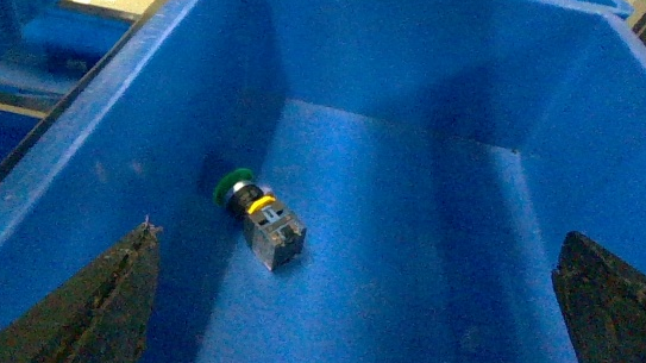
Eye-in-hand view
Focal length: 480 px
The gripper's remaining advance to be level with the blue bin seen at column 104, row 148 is 10.8 cm.
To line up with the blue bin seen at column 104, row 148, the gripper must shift left.
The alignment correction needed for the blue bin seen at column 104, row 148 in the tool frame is 10.7 cm to the left and 4.5 cm down.
